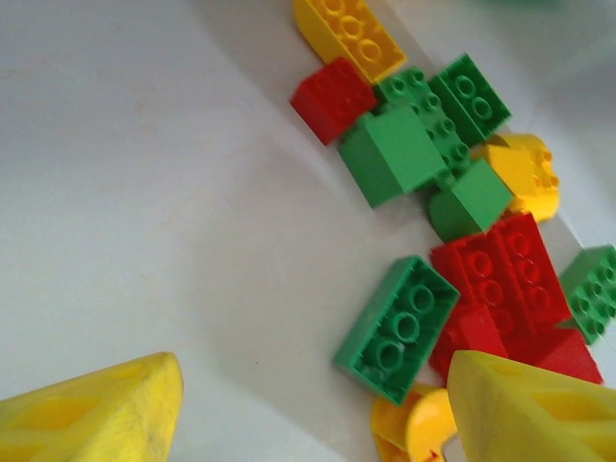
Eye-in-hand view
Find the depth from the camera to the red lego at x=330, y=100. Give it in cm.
about 18.9 cm
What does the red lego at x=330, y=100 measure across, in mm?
about 37 mm
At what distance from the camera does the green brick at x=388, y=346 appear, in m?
about 0.175 m
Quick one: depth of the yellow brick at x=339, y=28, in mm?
about 200 mm
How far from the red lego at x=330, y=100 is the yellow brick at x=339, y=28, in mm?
about 44 mm
